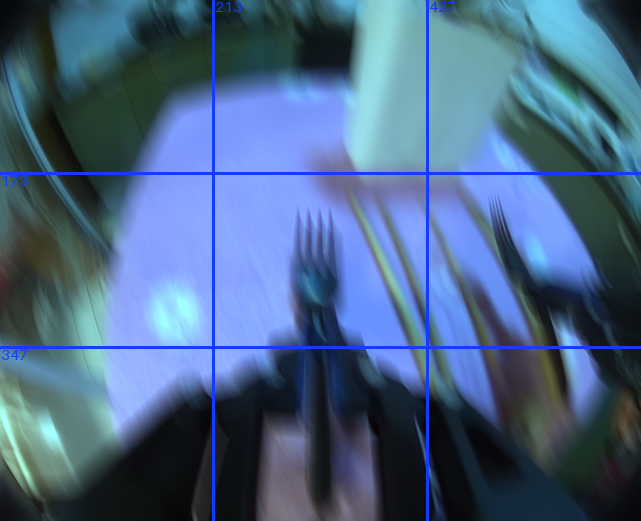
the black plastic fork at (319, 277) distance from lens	13.9cm
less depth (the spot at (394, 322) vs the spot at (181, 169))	The spot at (394, 322)
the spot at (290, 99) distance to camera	29.6cm
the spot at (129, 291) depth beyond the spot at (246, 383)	7.0cm
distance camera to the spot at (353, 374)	7.9cm
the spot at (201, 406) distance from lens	5.9cm
